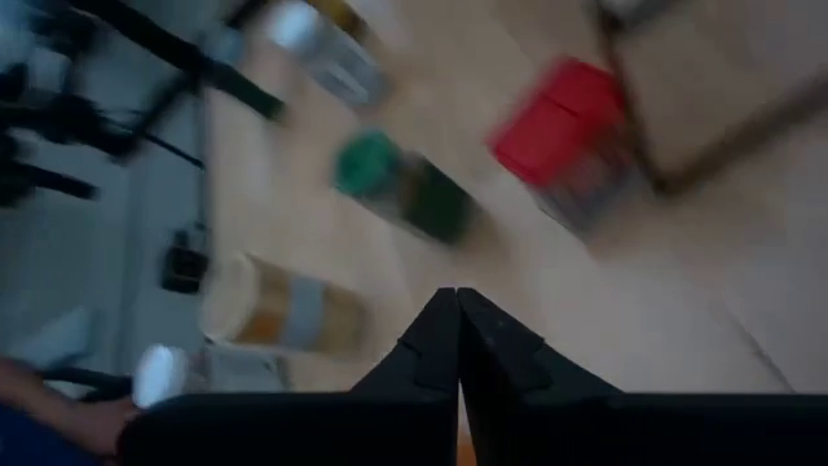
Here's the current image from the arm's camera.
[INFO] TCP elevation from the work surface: 167mm.
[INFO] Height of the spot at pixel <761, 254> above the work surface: 0mm.
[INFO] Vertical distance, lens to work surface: 262mm.
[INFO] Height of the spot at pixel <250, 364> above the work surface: 36mm.
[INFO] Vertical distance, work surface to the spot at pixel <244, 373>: 45mm.
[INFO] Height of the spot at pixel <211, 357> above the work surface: 72mm.
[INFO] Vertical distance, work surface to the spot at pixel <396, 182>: 90mm.
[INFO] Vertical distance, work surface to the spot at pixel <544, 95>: 82mm.
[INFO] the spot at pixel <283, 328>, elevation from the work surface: 82mm.
